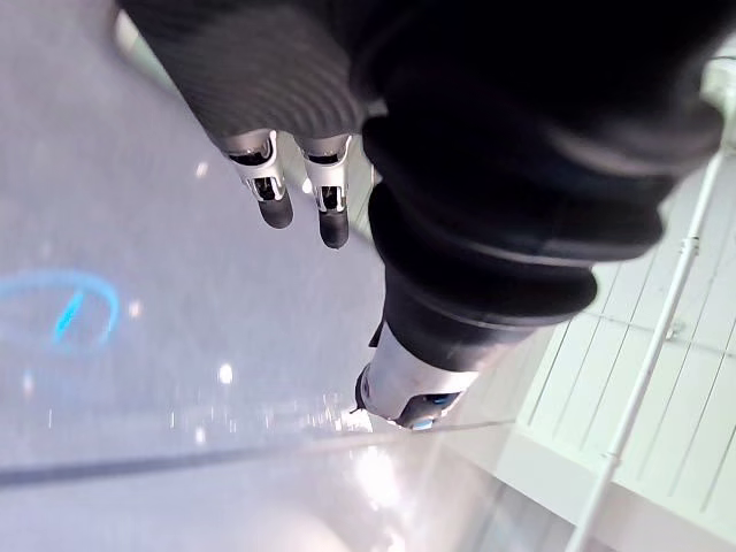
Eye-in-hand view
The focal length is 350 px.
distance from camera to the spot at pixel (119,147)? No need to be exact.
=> Approximately 8 inches
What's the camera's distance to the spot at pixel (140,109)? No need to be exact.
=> Approximately 8 inches
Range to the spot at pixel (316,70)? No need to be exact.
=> Approximately 3 inches
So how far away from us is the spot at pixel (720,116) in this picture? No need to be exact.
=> Approximately 2 inches
